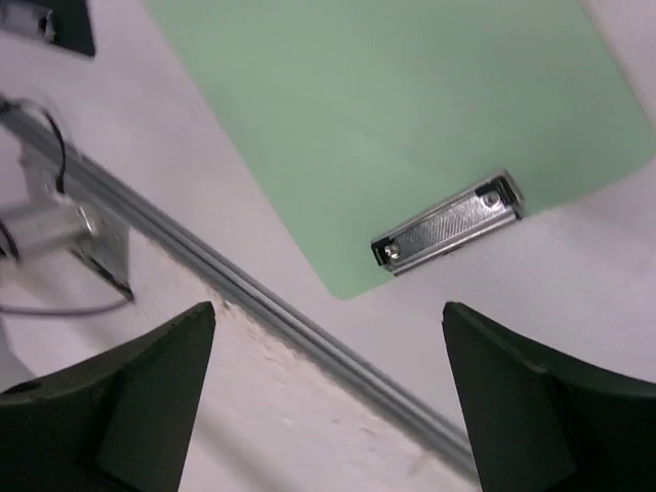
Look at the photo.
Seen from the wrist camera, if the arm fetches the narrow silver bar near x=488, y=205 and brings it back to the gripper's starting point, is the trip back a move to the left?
Yes

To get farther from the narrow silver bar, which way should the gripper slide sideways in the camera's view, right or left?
Left

